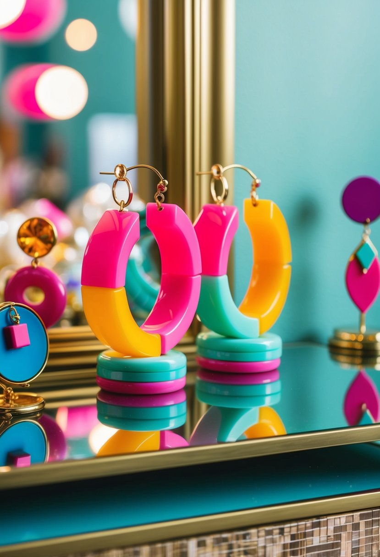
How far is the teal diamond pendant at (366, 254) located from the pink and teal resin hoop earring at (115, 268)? ~6 inches
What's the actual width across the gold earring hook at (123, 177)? About 1 inch, judging by the image.
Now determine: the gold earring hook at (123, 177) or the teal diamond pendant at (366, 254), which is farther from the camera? the teal diamond pendant
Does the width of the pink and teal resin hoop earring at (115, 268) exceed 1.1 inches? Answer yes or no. Yes
